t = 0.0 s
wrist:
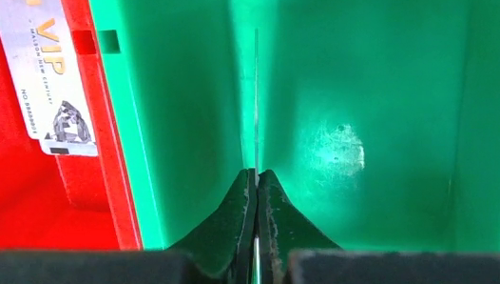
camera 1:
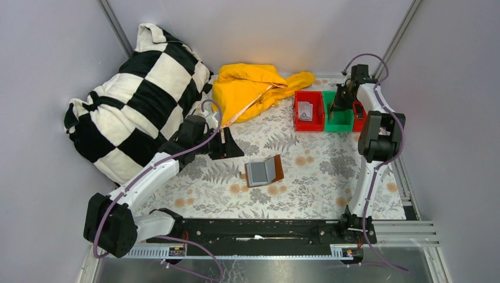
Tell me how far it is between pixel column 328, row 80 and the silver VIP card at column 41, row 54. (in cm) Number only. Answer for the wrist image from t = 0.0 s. 14.1
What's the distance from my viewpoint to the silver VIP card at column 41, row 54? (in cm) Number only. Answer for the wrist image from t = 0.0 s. 20.4
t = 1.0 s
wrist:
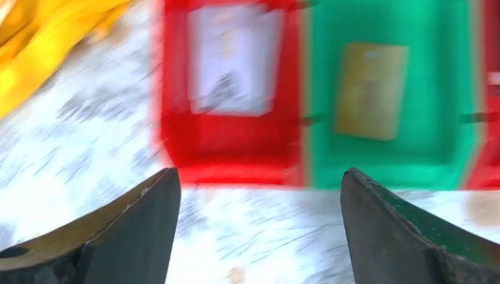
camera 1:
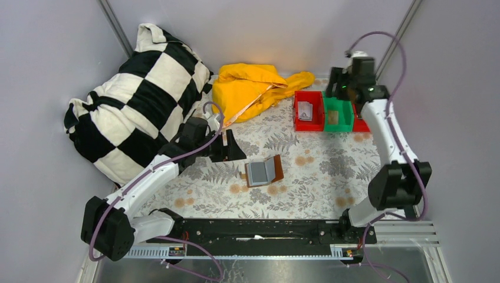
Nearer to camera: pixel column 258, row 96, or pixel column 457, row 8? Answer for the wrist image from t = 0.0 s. pixel column 457, row 8
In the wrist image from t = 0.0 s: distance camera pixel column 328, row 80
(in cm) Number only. 18.0
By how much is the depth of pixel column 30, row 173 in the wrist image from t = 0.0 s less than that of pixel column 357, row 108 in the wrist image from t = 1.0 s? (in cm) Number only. 13.6
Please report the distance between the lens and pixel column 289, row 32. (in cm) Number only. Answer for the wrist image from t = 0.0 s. 17.6
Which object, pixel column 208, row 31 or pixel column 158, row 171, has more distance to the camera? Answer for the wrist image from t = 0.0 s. pixel column 208, row 31
